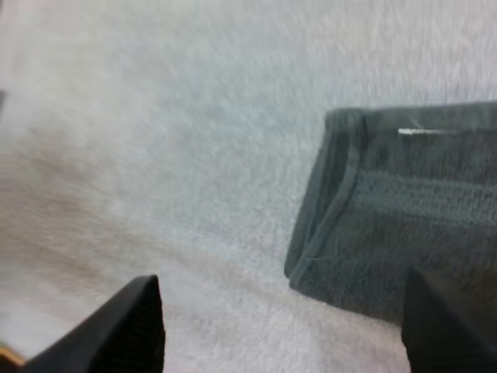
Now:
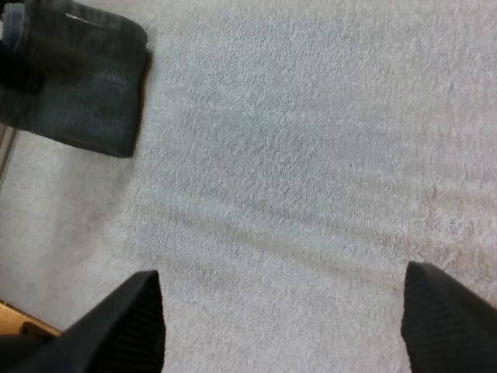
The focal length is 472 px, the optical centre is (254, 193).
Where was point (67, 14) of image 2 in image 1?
moved
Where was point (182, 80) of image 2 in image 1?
[179, 91]
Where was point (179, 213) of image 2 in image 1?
[174, 249]
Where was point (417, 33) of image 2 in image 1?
[463, 57]
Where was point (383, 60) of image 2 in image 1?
[420, 87]
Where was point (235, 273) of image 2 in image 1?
[239, 329]
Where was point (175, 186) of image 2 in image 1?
[169, 216]
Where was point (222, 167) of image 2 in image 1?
[224, 199]
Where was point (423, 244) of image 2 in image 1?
hidden
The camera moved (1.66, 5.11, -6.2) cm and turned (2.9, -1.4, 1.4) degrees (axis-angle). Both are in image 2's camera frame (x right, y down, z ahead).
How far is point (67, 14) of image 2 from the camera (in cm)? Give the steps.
Same point in image 1: it moved, so can't triangulate
Depth by eye: about 45.3 cm
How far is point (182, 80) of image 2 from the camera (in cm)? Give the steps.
Same point in image 1: (179, 91)
Lens distortion: small
Corrected for the turn = (179, 91) rotated by (-2.9, 1.4, -1.4) degrees = (189, 118)
Parallax in y = 118 - 80 = 38 px
Pixels from centre = 118 - 193 = -75 px
Depth = (focal length * move down - pixels from centre * move ahead) / parallax = (472 * 5.11 - (-75) * (-6.2)) / 38 = (2411.92 - 465) / 38 = 1946.92 / 38 = 51.2 cm
